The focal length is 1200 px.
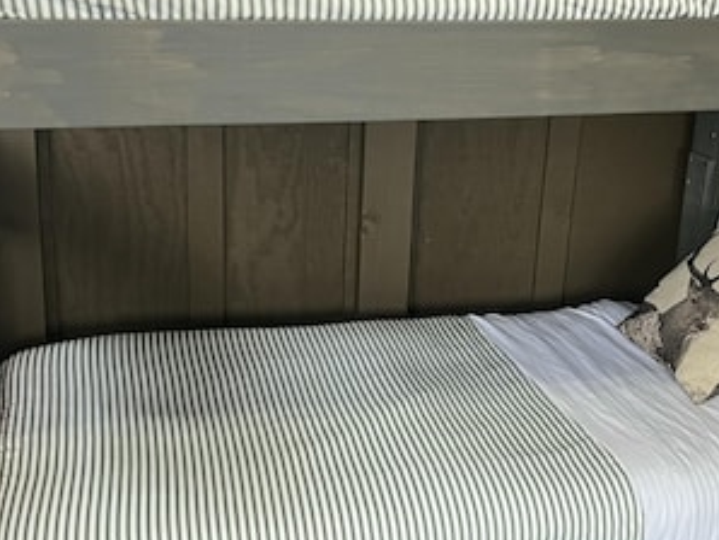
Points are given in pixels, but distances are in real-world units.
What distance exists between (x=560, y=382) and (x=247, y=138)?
0.89 meters

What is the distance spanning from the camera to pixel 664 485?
2.14 m

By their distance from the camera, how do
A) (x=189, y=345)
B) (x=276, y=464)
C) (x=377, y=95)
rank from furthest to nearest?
(x=189, y=345) → (x=276, y=464) → (x=377, y=95)

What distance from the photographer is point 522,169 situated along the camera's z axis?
2.95 meters

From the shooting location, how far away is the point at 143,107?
5.43 ft

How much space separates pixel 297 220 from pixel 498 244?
524mm

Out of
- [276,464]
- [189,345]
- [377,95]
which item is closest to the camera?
[377,95]

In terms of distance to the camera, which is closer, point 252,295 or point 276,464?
point 276,464

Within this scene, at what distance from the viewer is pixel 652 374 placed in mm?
2557

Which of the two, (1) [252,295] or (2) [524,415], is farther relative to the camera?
(1) [252,295]

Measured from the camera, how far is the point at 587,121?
2.95 meters

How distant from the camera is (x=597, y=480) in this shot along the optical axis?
2.13m

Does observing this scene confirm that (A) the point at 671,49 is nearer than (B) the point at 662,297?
Yes

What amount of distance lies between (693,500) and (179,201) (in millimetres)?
1308

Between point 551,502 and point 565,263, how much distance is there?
1099mm

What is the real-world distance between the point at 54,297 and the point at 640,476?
54.6 inches

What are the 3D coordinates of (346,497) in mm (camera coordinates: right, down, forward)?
(-22, 385, 2031)

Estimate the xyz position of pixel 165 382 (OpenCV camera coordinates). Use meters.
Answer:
(-0.39, 0.23, 2.44)

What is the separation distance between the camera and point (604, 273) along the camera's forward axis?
3.11m

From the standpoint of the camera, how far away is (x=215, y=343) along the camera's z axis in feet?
8.72

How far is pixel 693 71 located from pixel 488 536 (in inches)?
33.1

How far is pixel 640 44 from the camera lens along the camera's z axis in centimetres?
184

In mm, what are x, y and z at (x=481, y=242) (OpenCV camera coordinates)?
(305, -69, 2989)
